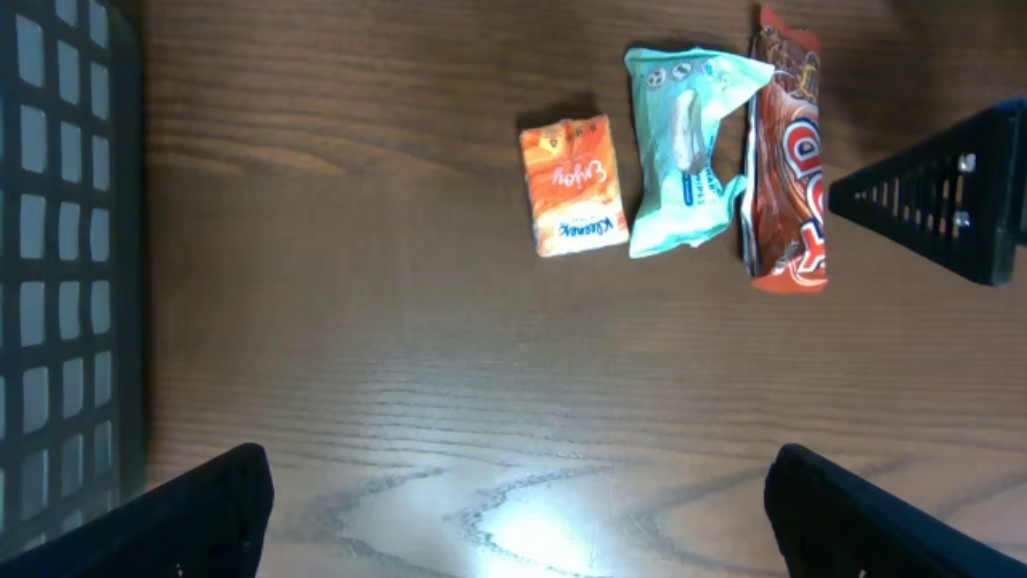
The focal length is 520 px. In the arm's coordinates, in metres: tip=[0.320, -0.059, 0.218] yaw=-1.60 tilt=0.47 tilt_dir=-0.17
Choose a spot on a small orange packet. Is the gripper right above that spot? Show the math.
Small orange packet: pixel (568, 146)
Where the gripper would land: (490, 347)
Error right in the picture ≈ 0.043 m
Error up in the picture ≈ 0.116 m
Picture right, in the arm's axes = (cos(yaw), sin(yaw)) = (cos(-1.60), sin(-1.60)) = (-0.029, -1.000)
Picture up, in the arm's axes = (-sin(yaw), cos(yaw)) = (1.000, -0.029)
Move = error right · picture right + error up · picture up = 0.043 · (-0.029, -1.000) + 0.116 · (1.000, -0.029) = (0.115, -0.046) m
Goal = tip + move = (0.320, -0.059) + (0.115, -0.046) = (0.435, -0.105) m
Distance to move = √(0.115² + (-0.046)²) = 0.124 m
Lined up (within 0.02 m)? 0.124 ≥ 0.02, so no
